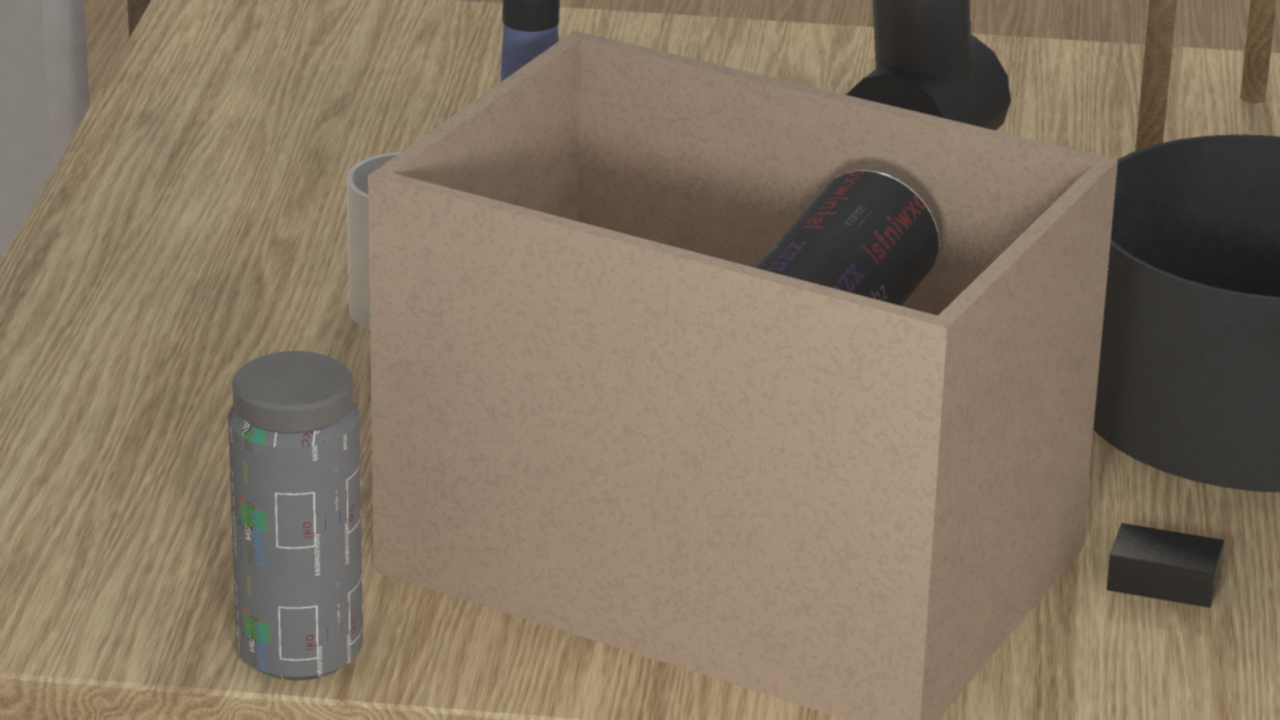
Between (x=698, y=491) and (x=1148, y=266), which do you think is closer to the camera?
(x=698, y=491)

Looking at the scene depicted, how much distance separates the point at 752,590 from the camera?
176.6 cm

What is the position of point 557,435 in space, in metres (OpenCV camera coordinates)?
(-0.039, 0.036, 1.784)

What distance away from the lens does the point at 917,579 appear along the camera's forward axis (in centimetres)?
171.7

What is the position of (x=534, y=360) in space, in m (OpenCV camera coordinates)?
(-0.050, 0.000, 1.772)

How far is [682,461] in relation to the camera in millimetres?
1754

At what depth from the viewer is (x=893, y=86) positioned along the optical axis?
83.13 inches

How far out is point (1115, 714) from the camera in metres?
1.780

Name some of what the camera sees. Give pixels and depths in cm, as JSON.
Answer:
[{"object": "block", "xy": [1165, 565], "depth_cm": 186.1}]

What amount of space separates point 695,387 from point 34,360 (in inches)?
19.24

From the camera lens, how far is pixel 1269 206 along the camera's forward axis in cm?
210.0

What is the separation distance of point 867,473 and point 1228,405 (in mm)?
315

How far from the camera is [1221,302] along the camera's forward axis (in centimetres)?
192.0

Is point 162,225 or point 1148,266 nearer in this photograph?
point 1148,266

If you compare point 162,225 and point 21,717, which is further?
point 162,225

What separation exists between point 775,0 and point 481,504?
2706mm

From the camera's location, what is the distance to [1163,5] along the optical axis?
2.218 meters

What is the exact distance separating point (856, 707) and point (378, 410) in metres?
0.277
